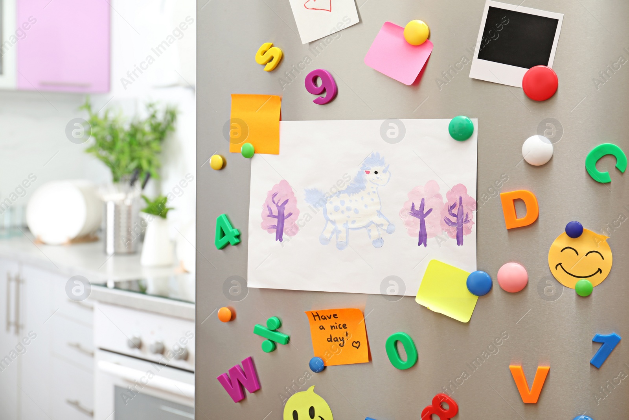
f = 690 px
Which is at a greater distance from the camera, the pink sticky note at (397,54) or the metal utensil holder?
the metal utensil holder
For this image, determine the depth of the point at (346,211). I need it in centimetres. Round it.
92 cm
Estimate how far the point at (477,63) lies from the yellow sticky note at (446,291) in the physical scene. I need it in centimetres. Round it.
29 cm
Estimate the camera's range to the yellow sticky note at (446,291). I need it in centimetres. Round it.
88 cm
